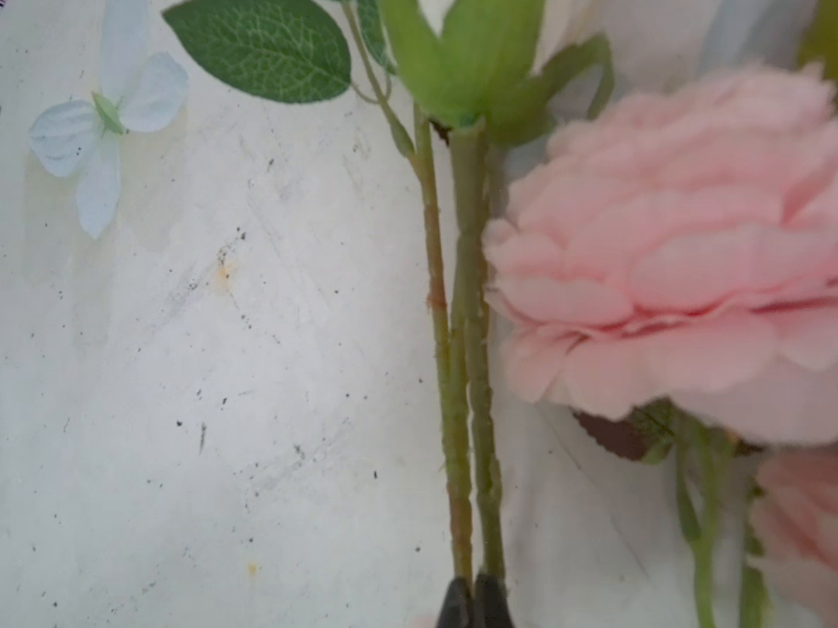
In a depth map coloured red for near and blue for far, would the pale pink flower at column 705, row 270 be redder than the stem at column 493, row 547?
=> Yes
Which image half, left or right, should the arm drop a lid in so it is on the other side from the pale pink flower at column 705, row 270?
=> Left
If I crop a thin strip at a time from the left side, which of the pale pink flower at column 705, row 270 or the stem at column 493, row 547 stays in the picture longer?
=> The pale pink flower
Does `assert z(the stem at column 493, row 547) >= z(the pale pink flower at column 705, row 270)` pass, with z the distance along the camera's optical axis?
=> Yes
